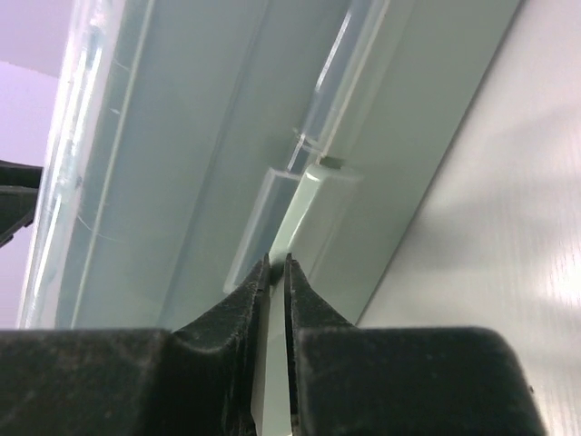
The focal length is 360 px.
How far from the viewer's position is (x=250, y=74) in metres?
0.169

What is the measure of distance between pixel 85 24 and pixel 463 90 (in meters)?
0.202

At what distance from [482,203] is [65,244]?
224 mm

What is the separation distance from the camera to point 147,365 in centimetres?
3.5

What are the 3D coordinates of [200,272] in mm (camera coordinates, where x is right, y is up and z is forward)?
(-53, -30, 202)

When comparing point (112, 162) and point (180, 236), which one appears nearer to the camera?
point (112, 162)

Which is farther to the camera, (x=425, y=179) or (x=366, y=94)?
(x=425, y=179)

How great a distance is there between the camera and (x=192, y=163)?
0.577ft

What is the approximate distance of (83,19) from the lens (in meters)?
0.133

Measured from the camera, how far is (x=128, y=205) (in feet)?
0.556

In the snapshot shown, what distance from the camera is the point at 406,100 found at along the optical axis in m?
0.195

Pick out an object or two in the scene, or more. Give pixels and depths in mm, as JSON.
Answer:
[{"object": "latch", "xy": [305, 204], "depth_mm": 174}]

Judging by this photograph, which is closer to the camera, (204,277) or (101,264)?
(101,264)

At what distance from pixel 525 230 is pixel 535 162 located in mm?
38

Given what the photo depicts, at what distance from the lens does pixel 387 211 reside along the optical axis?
230 millimetres

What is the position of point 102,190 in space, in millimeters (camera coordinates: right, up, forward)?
(-86, 13, 160)

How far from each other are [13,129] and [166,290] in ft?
2.622

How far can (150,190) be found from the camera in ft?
0.563
